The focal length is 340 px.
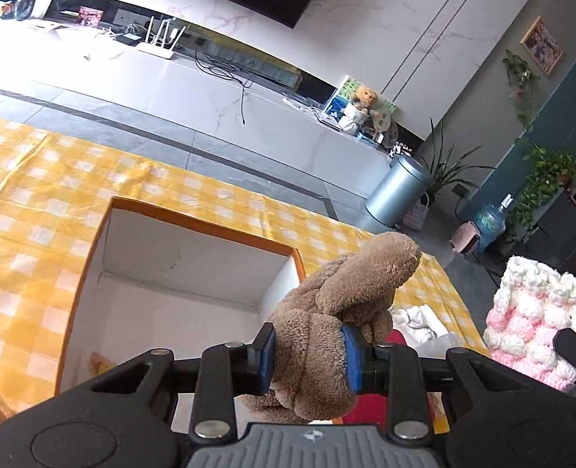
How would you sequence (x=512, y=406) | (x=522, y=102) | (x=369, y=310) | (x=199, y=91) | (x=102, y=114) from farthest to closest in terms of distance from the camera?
(x=522, y=102), (x=199, y=91), (x=102, y=114), (x=369, y=310), (x=512, y=406)

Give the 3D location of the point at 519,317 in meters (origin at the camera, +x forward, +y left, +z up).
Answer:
(0.184, -0.154, -0.055)

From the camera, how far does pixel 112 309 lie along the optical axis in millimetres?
331

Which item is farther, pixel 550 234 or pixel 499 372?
pixel 550 234

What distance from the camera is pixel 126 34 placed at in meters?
1.437

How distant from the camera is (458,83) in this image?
75.72 inches

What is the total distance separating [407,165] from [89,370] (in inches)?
72.84

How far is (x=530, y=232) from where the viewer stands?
2507 millimetres

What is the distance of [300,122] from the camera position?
176.1 cm

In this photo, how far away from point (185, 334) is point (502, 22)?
8.275 feet

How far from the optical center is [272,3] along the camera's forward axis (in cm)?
144.2

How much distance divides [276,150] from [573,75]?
254.4 centimetres

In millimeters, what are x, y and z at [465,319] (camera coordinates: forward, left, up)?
(711, -418, -200)

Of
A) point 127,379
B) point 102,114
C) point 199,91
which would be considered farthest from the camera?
point 199,91

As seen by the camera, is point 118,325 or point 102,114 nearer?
point 118,325

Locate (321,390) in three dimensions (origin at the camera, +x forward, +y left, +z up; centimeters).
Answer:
(11.4, -1.1, -5.7)

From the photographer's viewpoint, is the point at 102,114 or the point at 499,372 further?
the point at 102,114

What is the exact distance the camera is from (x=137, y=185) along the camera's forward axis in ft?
1.672

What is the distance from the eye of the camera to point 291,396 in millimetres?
118

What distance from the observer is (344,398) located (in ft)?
0.373

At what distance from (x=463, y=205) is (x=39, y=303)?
2972mm

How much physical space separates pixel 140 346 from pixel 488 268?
9.366ft

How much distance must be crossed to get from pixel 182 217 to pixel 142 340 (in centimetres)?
13.6
